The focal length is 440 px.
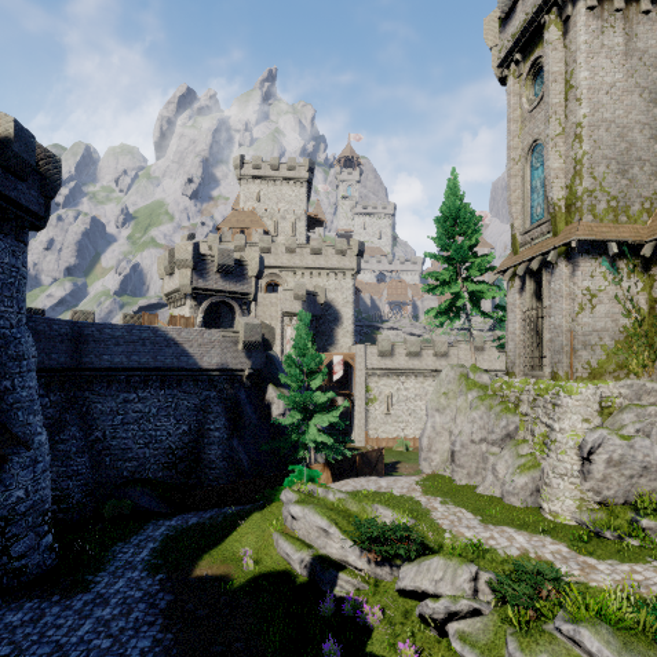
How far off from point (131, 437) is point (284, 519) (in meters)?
11.9

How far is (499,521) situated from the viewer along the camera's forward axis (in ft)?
53.3

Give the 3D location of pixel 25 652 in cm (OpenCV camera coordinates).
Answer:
(-861, 920, 1197)

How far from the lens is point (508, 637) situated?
991 cm

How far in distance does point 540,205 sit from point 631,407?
9.98m

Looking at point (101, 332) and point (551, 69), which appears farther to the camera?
point (101, 332)

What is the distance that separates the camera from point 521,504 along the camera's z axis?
57.1 feet

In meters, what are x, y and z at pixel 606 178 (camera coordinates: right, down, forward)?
(11.44, -6.13, 18.62)

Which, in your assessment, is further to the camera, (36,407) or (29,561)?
(36,407)

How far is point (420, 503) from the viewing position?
1840cm

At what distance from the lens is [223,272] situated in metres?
33.4

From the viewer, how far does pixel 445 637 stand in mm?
11505

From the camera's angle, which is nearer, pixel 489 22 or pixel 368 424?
pixel 489 22

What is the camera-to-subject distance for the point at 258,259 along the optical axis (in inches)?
1369

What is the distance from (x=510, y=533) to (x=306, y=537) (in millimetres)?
7632

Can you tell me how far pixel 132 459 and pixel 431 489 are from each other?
17.3 metres

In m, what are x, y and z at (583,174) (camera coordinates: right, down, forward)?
(10.45, -6.29, 18.58)

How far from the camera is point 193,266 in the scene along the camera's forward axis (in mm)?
31947

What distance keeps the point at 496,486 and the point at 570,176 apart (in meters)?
13.7

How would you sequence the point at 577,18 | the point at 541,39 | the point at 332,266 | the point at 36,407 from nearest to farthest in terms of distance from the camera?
the point at 36,407 < the point at 577,18 < the point at 541,39 < the point at 332,266

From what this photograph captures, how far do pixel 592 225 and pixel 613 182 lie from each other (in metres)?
2.08

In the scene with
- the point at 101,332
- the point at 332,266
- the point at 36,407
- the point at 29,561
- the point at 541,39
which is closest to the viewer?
the point at 29,561

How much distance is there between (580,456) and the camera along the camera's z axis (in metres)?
16.3
